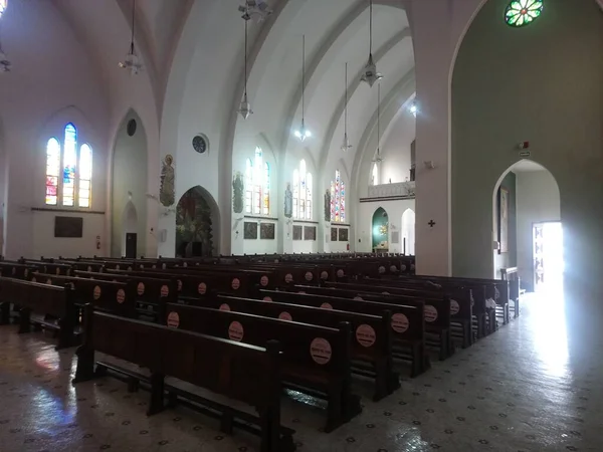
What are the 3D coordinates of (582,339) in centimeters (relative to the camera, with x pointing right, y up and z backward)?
(456, -183, -651)

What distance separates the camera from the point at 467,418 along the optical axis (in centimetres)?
343

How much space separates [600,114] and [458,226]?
4084 mm

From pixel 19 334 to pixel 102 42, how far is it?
48.2 feet

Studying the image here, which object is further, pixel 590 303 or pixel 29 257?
pixel 29 257

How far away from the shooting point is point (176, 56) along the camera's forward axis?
603 inches

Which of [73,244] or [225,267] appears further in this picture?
[73,244]

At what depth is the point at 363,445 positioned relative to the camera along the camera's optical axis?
9.71 feet

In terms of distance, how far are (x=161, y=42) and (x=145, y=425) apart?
15537mm

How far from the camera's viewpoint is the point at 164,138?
16.2 meters

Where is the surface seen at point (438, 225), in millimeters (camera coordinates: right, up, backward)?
(3701, 14, -10820)

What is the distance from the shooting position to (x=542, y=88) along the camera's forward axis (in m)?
10.0

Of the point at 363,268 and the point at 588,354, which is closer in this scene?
the point at 588,354

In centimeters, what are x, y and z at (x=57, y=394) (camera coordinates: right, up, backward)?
(-234, -162, -386)

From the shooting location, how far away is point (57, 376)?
437 cm

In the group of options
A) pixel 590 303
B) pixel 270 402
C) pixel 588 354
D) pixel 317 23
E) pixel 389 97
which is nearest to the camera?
pixel 270 402

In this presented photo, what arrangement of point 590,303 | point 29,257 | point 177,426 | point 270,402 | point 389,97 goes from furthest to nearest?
point 389,97
point 29,257
point 590,303
point 177,426
point 270,402

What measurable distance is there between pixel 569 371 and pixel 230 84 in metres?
16.9

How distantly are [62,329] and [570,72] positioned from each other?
11780 mm

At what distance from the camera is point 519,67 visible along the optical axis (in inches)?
408

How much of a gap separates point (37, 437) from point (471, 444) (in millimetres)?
3256

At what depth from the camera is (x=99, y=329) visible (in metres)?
4.20

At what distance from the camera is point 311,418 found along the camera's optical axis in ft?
11.2
